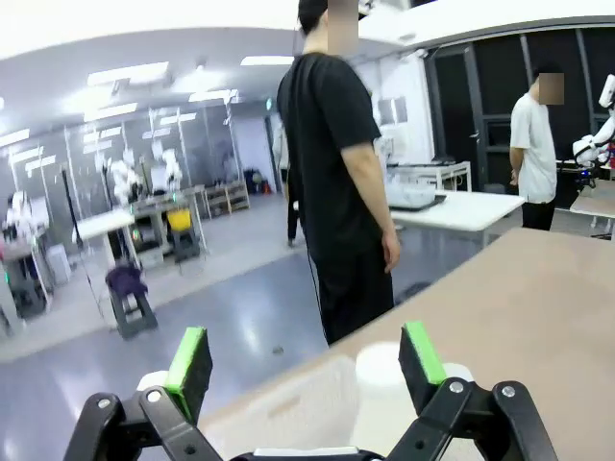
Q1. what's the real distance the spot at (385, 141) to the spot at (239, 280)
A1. 2.25 meters.

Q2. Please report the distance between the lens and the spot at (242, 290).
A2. 3.11 meters.

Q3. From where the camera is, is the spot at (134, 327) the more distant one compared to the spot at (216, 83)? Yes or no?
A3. No.

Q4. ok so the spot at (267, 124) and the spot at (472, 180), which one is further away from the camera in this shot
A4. The spot at (267, 124).

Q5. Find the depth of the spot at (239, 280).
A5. 3.36 meters.

